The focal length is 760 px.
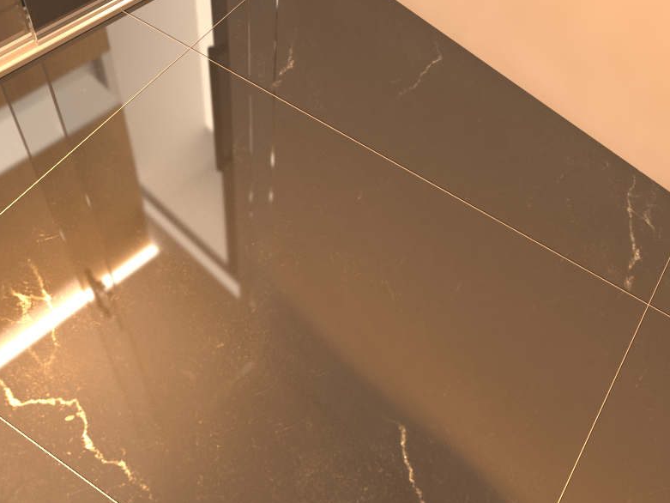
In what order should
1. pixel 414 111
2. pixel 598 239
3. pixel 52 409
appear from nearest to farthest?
pixel 52 409 → pixel 598 239 → pixel 414 111

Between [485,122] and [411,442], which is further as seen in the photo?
[485,122]

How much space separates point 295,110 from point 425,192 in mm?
403

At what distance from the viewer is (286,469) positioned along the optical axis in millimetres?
1481

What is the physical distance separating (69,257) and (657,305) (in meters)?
1.33

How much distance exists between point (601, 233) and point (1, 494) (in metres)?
1.42

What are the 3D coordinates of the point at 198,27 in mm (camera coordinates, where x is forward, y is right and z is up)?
(2084, -373, 615)

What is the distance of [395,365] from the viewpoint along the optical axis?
1614 millimetres

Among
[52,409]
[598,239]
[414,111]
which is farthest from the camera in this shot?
[414,111]

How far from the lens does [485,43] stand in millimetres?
2071

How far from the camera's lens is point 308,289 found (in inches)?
66.5

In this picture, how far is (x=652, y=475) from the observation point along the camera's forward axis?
1.54 m

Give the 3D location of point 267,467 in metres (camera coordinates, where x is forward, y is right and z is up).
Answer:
(1.48, -0.13, -0.42)

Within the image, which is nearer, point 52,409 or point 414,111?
point 52,409

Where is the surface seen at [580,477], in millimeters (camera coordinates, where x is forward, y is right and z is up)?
(1520, 492, -453)

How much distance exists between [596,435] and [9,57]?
167cm

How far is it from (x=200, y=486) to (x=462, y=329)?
0.64 meters

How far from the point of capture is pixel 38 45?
1.97 metres

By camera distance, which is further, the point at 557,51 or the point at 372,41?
the point at 372,41

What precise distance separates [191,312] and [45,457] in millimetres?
398

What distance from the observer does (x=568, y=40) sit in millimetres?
1868

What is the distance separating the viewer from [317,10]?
7.10 ft

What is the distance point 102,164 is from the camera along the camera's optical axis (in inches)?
71.5
